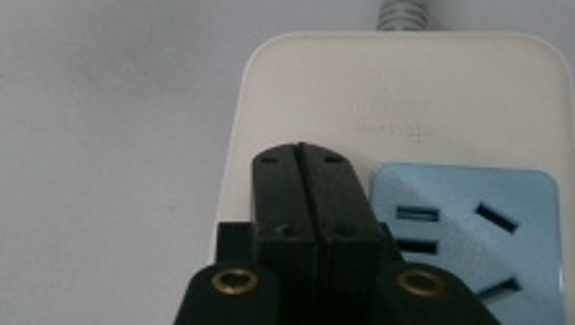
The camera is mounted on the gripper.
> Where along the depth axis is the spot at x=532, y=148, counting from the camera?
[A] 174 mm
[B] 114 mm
[B]
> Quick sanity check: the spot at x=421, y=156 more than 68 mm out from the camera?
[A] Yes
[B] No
[A]
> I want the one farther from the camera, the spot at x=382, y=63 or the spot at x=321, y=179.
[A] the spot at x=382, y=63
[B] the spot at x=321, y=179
[A]
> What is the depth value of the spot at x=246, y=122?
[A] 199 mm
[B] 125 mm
[B]
